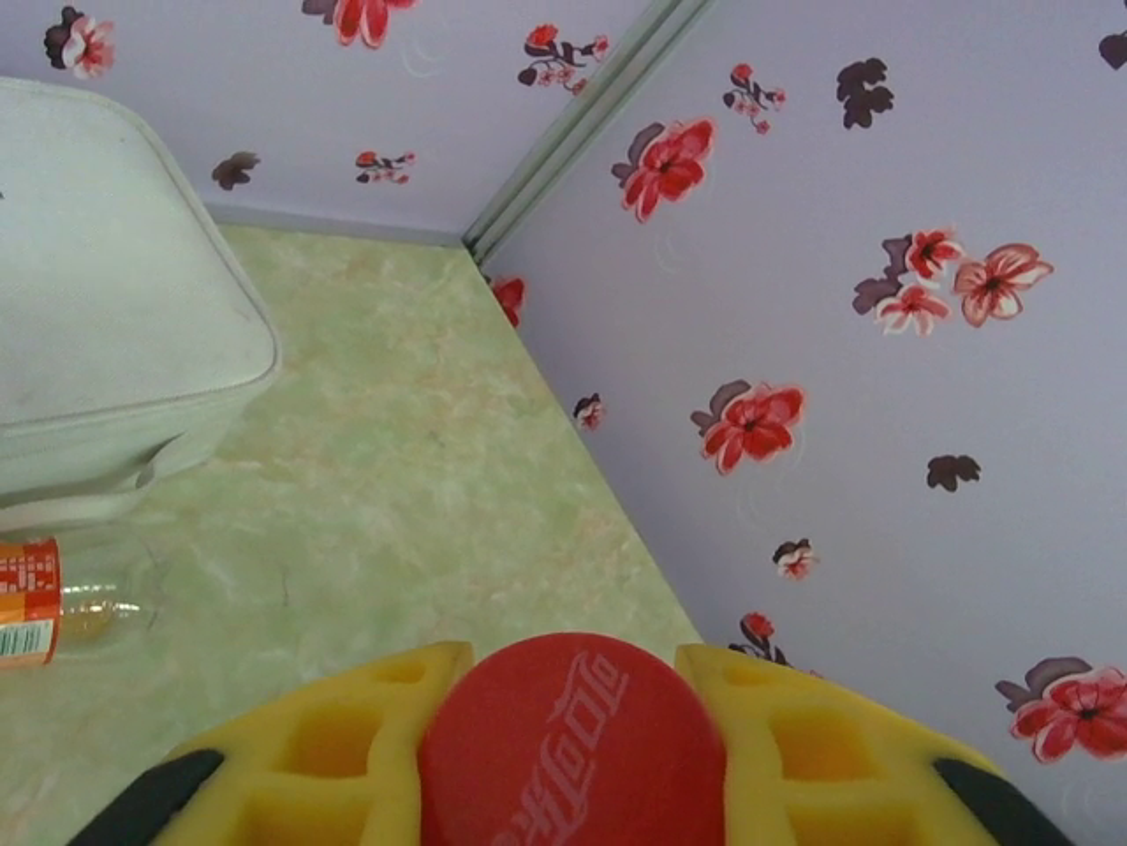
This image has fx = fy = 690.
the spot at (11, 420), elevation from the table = 0.091 m.
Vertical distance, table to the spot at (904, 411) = 0.257 m.
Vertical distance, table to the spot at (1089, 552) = 0.305 m.
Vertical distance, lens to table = 0.392 m.
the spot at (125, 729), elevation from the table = 0.000 m.
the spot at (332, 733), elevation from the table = 0.322 m.
